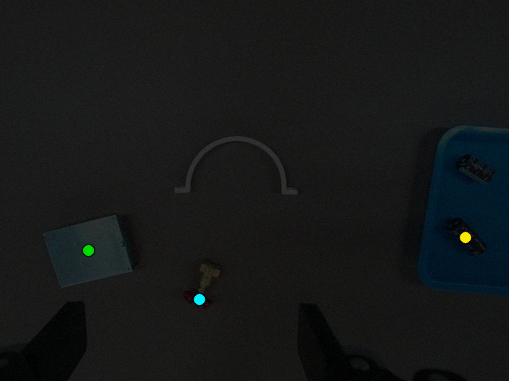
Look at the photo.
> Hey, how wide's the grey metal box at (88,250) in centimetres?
13.7 cm
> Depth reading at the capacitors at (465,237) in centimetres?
56.2 cm
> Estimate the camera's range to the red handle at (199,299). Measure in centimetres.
60.1 cm
